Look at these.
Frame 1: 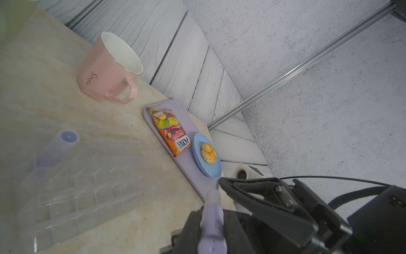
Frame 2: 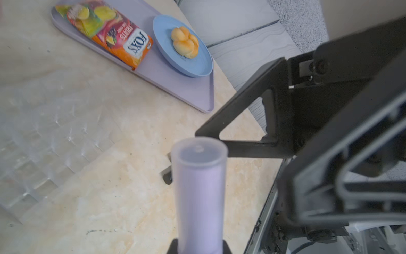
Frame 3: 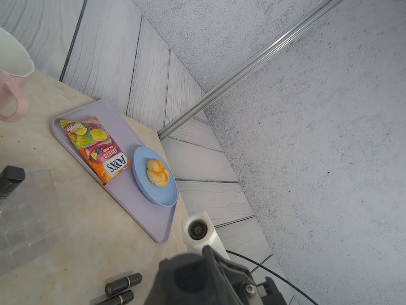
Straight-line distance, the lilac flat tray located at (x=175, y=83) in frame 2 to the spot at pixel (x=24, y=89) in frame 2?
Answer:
approx 27.8 cm
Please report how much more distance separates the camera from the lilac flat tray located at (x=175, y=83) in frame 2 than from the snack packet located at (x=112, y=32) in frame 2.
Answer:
The lilac flat tray located at (x=175, y=83) in frame 2 sits 9.8 cm further back.
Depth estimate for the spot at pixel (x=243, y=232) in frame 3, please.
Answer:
About 73.1 cm.
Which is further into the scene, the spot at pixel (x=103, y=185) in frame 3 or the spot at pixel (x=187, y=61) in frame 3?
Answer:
The spot at pixel (x=187, y=61) in frame 3 is further.
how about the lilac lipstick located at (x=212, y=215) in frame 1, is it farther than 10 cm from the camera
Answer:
No.
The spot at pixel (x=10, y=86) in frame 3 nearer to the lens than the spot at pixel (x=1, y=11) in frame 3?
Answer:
Yes.
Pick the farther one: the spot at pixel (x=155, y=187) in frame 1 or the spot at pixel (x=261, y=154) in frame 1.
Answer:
The spot at pixel (x=261, y=154) in frame 1 is more distant.
